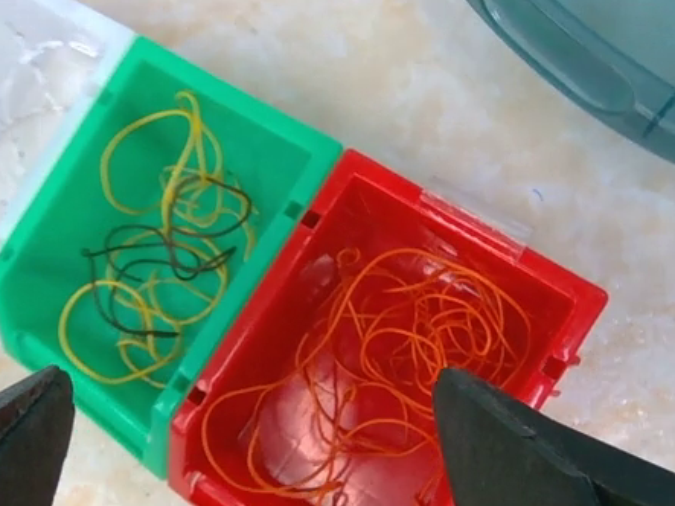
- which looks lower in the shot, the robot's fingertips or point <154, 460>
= Point <154, 460>
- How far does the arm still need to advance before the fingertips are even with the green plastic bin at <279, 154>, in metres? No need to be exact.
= 0.16
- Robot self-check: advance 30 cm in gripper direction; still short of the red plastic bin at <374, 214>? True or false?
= False
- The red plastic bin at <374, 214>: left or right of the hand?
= right
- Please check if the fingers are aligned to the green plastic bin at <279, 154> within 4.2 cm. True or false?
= False
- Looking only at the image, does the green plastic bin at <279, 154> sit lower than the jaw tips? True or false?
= False
